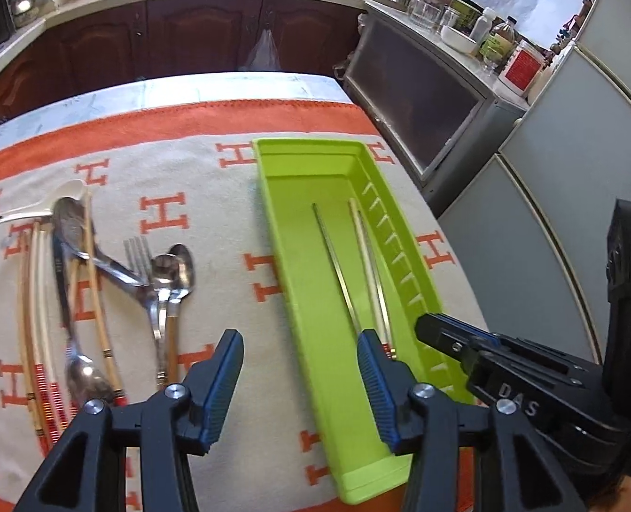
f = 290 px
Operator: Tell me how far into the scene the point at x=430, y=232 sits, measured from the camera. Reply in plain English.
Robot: 31.1 centimeters from the camera.
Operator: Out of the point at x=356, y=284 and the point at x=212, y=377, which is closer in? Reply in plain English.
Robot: The point at x=212, y=377 is in front.
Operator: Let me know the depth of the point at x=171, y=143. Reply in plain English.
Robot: About 28.3 centimeters.
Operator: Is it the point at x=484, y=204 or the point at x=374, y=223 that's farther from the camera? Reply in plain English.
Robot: The more distant is the point at x=484, y=204.
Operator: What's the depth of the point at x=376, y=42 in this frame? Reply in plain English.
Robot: Its depth is about 75.6 centimeters.
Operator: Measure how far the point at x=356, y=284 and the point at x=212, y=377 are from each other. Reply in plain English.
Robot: About 18.1 centimeters.
